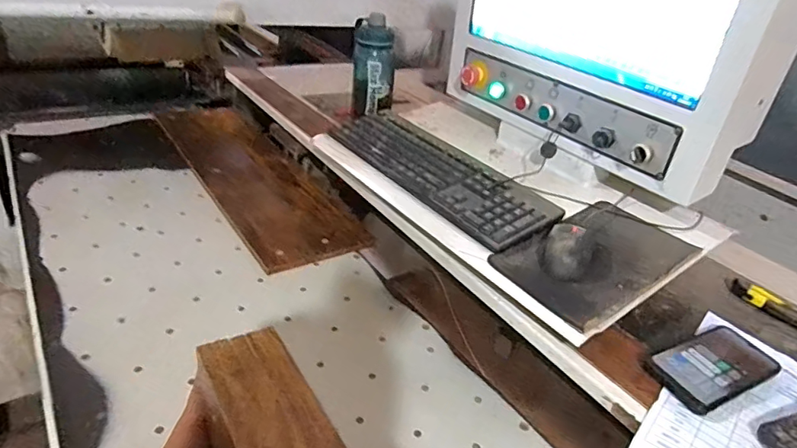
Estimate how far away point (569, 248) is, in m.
0.621
